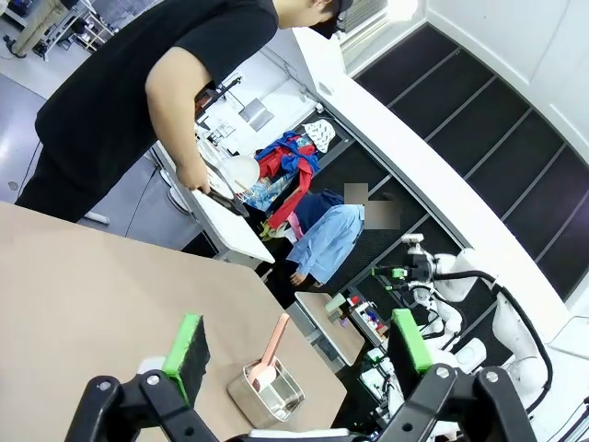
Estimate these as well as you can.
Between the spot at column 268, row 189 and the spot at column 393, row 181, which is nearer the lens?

The spot at column 268, row 189

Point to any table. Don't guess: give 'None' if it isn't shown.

column 93, row 295

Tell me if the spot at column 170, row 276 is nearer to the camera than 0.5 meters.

No

